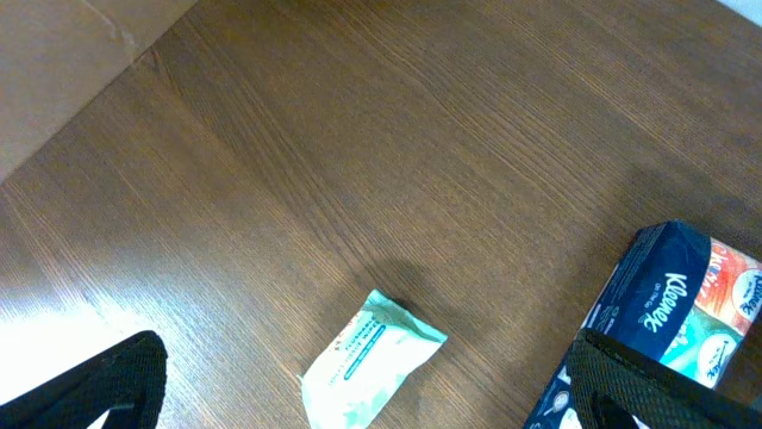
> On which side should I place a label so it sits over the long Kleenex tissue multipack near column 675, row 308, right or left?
right
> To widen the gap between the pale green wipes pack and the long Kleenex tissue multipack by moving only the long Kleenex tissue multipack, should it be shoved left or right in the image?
right
